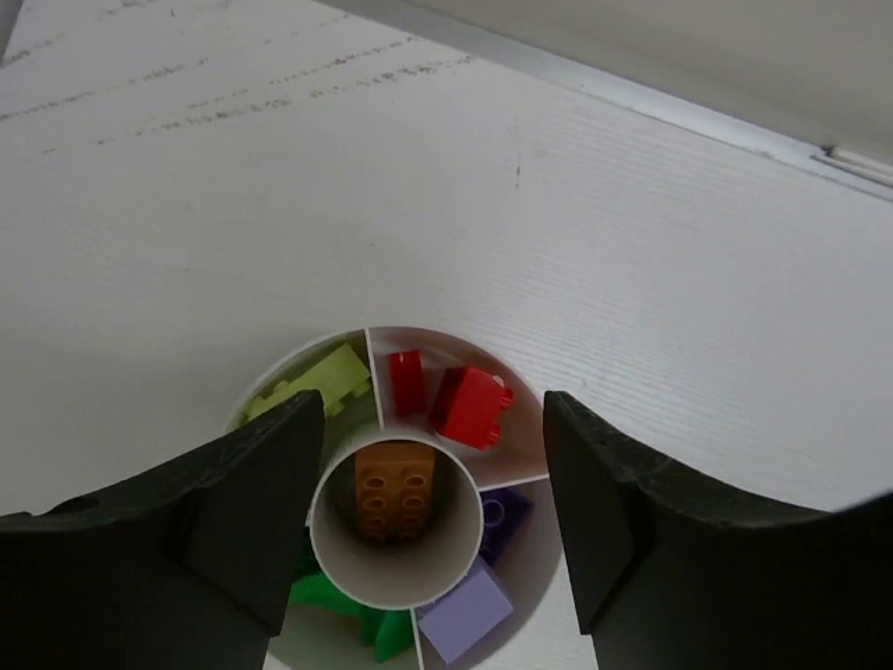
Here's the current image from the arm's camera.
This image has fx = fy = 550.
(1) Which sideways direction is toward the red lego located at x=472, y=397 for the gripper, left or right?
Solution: Right.
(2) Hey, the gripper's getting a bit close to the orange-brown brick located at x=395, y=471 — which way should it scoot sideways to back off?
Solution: Right.
